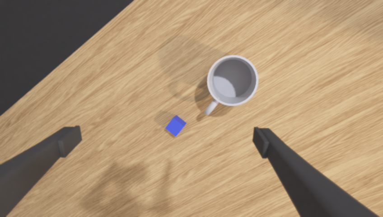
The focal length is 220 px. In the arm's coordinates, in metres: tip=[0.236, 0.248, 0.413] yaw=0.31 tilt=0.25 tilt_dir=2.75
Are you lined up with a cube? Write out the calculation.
Cube: pixel (175, 125)
Spot straight below the gripper: (215, 85)
Gap right in the image ~ -0.073 m
Gap up in the image ~ -0.077 m
Image right, in the arm's axes = (cos(yaw), sin(yaw)) = (cos(0.31), sin(0.31)) = (0.952, 0.305)
Image up, in the arm's axes = (-sin(yaw), cos(yaw)) = (-0.305, 0.952)
Move = gap right * image right + gap up * image up = -0.073 * (0.952, 0.305) + (-0.077) * (-0.305, 0.952) = (-0.046, -0.096) m
New position = tip + move = (0.236, 0.248) + (-0.046, -0.096) = (0.190, 0.152) m
Length of the move = sqrt((-0.046)**2 + (-0.096)**2) = 0.106 m
Lined up (within 0.02 m)? 0.106 >= 0.02, so no
